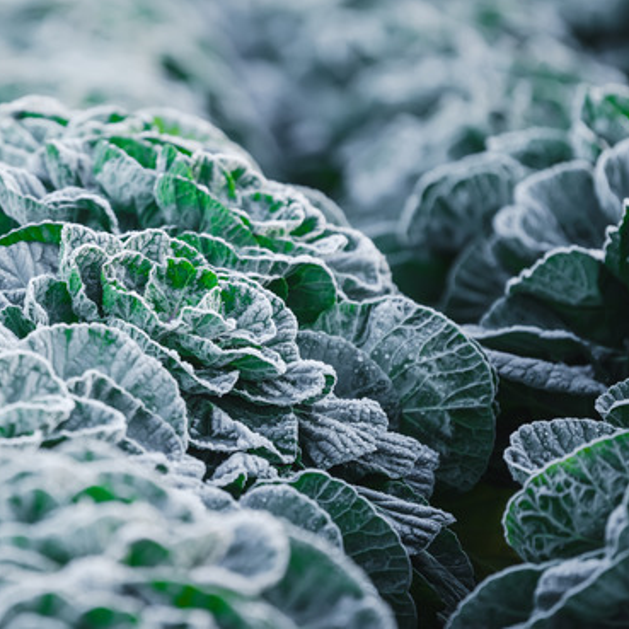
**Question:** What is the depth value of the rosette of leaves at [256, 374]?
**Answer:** Estimated at 0.859 m.

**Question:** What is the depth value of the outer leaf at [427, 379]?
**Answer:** Estimated at 0.941 m.

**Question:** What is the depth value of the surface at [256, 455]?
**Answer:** Estimated at 0.833 m.

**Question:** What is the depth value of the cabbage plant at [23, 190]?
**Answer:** Estimated at 0.946 m.

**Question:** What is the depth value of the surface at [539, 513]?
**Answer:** Estimated at 0.807 m.

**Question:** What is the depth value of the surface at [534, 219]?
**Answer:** Estimated at 1.119 m.

